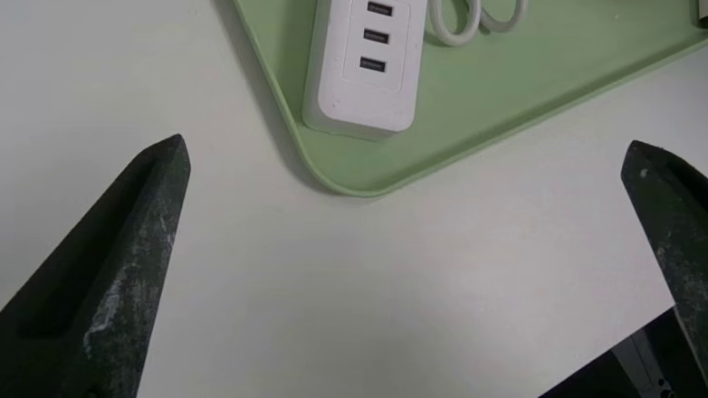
Camera-to-surface at column 500, row 395 range?
Answer: Approximately 12.6 inches
What's the depth to the surface at column 560, row 284?
Answer: Approximately 13.2 inches
Is the surface at column 303, row 380 nearer to the point the photo was taken from than the surface at column 596, row 323?
Answer: Yes
